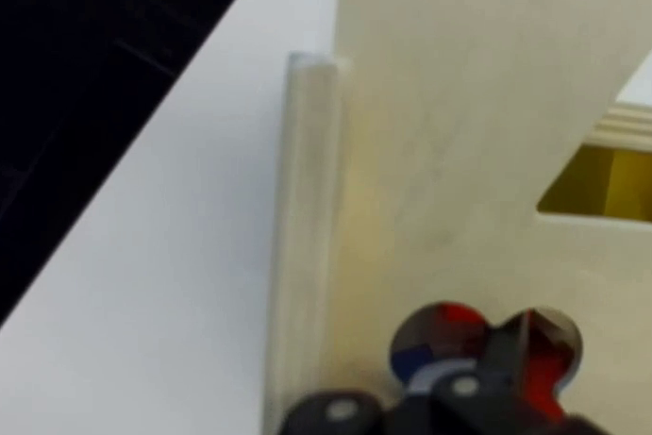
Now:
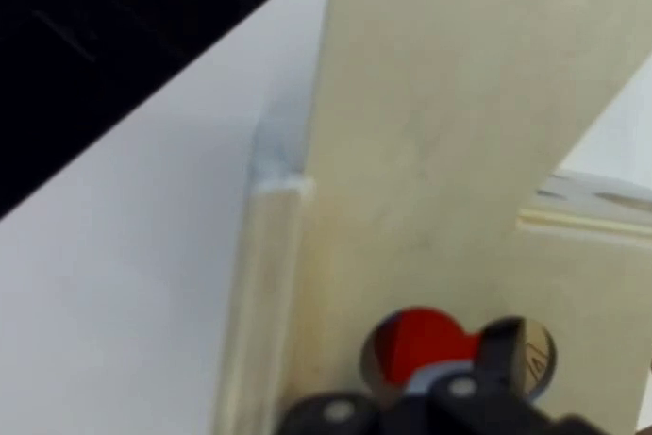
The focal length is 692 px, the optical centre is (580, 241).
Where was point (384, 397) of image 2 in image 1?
moved
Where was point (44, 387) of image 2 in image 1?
[211, 286]
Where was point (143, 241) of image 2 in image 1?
[265, 134]
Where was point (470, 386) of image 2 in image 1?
on the gripper
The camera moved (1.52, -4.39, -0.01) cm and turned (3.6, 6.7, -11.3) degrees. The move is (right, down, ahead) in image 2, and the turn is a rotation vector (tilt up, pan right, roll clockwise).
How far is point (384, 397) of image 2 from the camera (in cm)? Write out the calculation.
Match in image 1: it moved, so can't triangulate
Depth by eye ≈ 14.0 cm
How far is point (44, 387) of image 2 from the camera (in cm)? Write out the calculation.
Match in image 1: (211, 286)
Lens distortion: small
With the camera's turn undone = (211, 286) rotated by (-3.6, -6.7, 11.3) degrees = (92, 247)
Disparity in y = 247 - 387 = -140 px
Pixels from centre = 247 - 241 = 6 px
Depth = (focal length · move down - pixels from centre · move ahead) / disparity = (692 · (-4.39) - 6 · (-0.01)) / (-140) = (-3037.88 - (-0.06)) / (-140) = -3037.82 / (-140) = 21.7 cm
